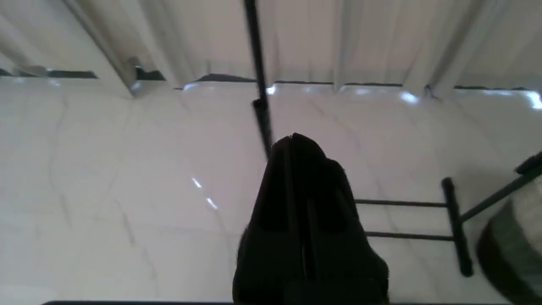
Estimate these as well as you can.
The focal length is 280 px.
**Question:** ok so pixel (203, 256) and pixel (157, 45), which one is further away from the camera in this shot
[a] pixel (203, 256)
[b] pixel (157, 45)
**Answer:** b

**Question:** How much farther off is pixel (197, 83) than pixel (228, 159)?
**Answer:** 1 ft

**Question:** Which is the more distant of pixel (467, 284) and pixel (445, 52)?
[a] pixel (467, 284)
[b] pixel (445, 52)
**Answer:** b

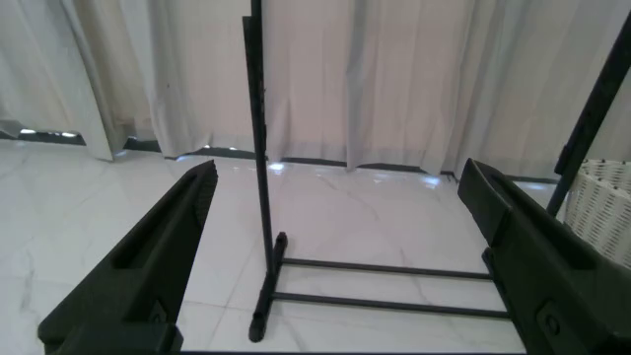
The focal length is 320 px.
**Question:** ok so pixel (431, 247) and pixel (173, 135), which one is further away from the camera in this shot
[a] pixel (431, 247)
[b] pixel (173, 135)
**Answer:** b

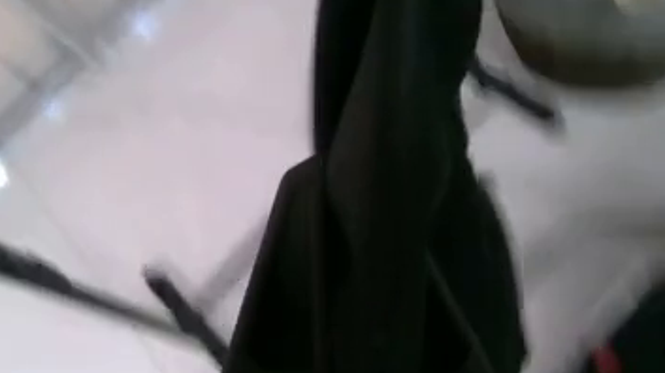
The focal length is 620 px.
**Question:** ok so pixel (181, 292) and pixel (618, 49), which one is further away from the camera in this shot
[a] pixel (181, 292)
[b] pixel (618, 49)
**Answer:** a

